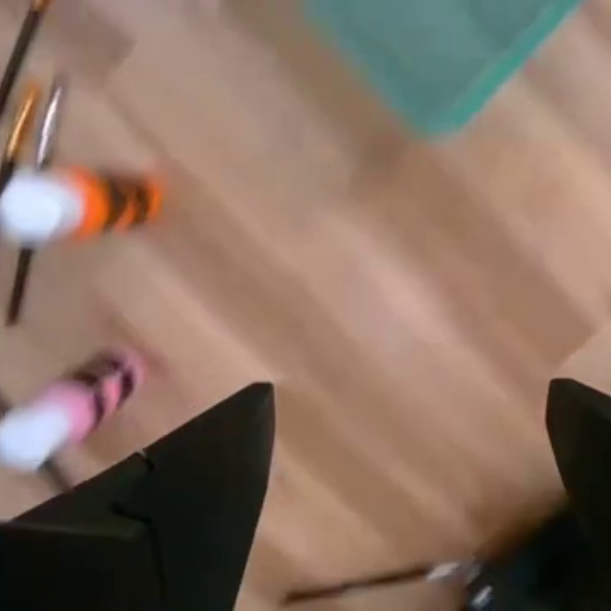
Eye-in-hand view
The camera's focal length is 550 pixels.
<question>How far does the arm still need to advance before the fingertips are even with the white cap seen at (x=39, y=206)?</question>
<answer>13.1 centimetres.</answer>
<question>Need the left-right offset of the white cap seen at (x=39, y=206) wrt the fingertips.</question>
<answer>14.8 centimetres to the left.</answer>
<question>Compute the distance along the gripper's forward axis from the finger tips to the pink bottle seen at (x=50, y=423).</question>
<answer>12.4 centimetres.</answer>
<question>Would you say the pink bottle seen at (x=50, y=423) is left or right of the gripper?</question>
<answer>Left.</answer>
